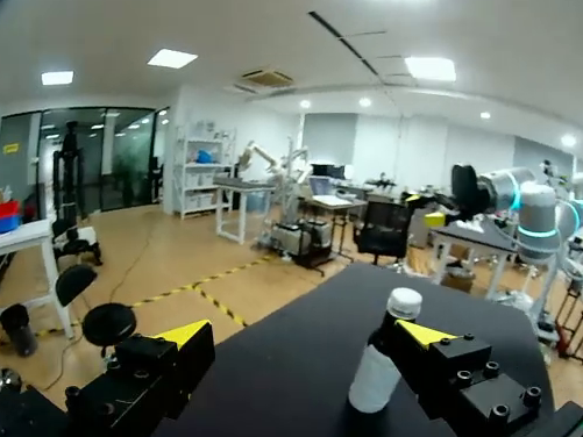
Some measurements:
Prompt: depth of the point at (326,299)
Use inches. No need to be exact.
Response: ~23 inches.

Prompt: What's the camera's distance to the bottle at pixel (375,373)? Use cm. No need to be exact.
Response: ~25 centimeters.

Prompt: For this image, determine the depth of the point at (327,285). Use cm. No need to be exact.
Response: ~66 centimeters.

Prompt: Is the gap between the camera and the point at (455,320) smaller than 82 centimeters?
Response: Yep.

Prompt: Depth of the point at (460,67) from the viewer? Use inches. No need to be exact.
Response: ~66 inches.

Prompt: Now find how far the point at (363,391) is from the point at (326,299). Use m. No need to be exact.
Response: ~0.32 meters.

